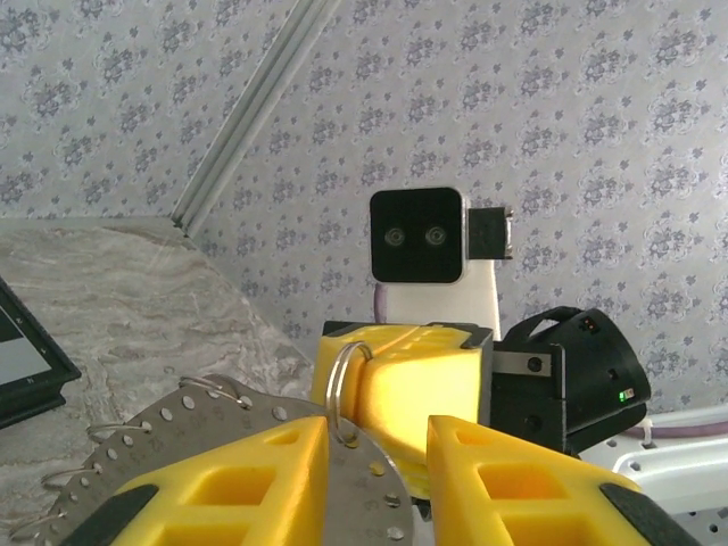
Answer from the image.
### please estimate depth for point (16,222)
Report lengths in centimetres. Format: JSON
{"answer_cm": 57.6}

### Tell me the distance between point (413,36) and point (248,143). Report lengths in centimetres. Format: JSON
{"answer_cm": 34.3}

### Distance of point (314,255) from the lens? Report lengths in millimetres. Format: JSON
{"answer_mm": 808}

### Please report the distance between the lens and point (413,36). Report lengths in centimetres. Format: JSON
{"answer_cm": 70.2}

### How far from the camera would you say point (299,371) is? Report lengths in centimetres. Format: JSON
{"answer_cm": 69.9}

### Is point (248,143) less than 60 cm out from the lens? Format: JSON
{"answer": false}

